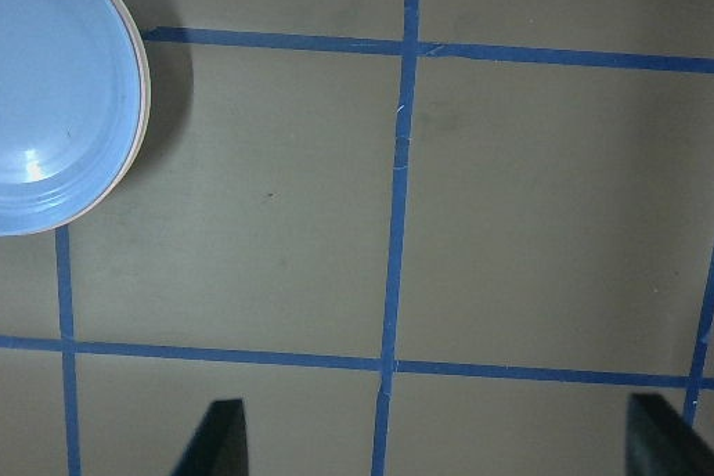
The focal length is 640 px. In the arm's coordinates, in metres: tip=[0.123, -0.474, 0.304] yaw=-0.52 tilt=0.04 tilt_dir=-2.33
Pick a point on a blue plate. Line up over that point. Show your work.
Blue plate: pixel (42, 56)
Going straight down, the gripper lands at: (406, 196)
Error right in the picture ≈ -0.249 m
Error up in the picture ≈ 0.106 m
Picture right, in the arm's axes = (cos(yaw), sin(yaw)) = (cos(-0.52), sin(-0.52)) = (0.868, -0.497)
Picture up, in the arm's axes = (-sin(yaw), cos(yaw)) = (0.497, 0.868)
Move = error right × picture right + error up × picture up = -0.249 × (0.868, -0.497) + 0.106 × (0.497, 0.868) = (-0.163, 0.216) m
Goal = tip + move = (0.123, -0.474) + (-0.163, 0.216) = (-0.040, -0.258) m
Length of the move = √((-0.163)² + 0.216²) = 0.271 m
Lined up already (within 0.02 m)? 0.271 ≥ 0.02, so no
